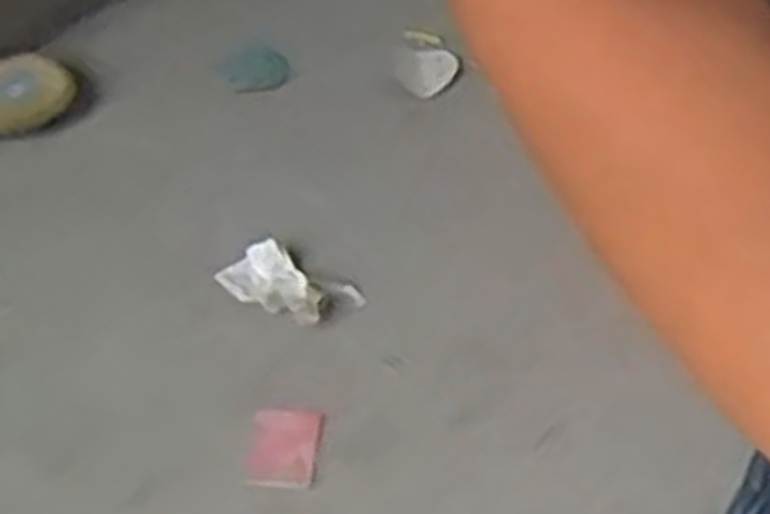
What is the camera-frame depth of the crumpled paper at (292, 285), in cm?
156.5
